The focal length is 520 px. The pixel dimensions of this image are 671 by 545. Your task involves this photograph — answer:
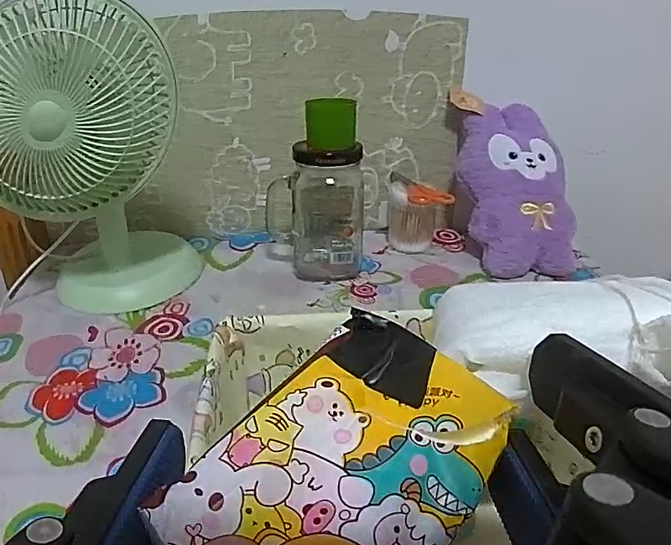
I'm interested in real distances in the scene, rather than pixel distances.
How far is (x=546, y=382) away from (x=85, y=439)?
1.108 ft

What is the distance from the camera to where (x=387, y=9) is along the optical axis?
562 mm

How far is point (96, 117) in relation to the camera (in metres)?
0.371

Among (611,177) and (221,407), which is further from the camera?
(611,177)

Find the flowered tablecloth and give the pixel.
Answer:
(60,379)

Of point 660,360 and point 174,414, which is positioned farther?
point 174,414

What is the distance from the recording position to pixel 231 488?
3.51 inches

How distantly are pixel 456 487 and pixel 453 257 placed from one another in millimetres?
529

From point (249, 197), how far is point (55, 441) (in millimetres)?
404

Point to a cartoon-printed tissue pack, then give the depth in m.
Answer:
(337, 505), 0.090 m

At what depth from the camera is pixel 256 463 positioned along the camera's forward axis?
0.308 ft

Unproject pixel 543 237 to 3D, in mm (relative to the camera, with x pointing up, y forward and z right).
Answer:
(40, 548, 233)

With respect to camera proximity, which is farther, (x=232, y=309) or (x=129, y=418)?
(x=232, y=309)

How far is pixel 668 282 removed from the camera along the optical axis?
0.413ft

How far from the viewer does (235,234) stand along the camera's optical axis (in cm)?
66.6

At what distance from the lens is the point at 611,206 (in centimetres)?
71.2

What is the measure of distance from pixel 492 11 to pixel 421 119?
0.568 feet

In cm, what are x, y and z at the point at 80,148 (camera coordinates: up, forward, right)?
(10.3, 37.9, -20.9)

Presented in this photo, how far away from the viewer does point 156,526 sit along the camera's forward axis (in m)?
0.082
